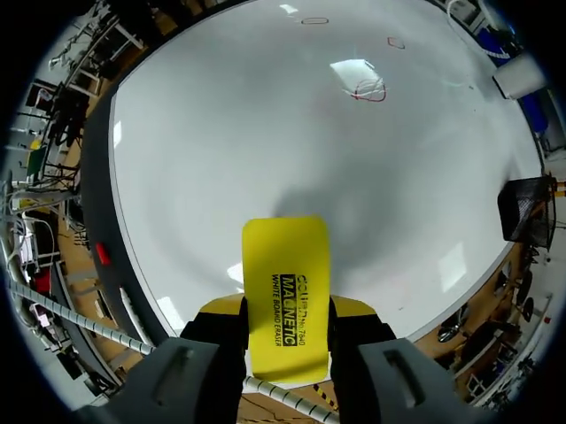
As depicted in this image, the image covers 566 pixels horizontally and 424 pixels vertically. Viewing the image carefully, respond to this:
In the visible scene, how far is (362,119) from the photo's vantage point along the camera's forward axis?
0.147 m

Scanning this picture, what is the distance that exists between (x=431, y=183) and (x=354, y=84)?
0.126 metres

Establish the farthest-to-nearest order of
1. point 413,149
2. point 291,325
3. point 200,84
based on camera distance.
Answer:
point 200,84
point 413,149
point 291,325

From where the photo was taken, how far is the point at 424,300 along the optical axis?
138mm

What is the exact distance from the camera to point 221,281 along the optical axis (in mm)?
165

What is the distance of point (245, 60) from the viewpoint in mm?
163

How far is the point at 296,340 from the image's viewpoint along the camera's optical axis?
0.081 m

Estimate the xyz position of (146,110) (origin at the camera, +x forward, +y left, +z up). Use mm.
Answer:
(183, 195, 146)

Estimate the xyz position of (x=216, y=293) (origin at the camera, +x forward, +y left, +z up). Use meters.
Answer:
(0.166, 0.067, -0.081)

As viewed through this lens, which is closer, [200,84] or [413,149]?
[413,149]

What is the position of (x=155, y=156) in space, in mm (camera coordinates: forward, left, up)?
(177, 151, 67)

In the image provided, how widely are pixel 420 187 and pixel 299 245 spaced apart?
0.443 ft

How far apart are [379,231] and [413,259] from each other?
49 mm

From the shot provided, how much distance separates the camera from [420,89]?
0.447 feet

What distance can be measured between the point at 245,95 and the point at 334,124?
94mm

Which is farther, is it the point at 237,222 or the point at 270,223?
the point at 237,222

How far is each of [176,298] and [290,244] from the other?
6.71 inches

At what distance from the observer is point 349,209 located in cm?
15.0

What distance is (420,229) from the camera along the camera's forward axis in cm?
14.0

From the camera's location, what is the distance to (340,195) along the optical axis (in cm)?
15.1

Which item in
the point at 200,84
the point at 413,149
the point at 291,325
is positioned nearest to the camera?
the point at 291,325

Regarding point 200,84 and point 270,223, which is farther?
point 200,84

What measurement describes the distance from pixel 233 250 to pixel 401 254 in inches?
6.10
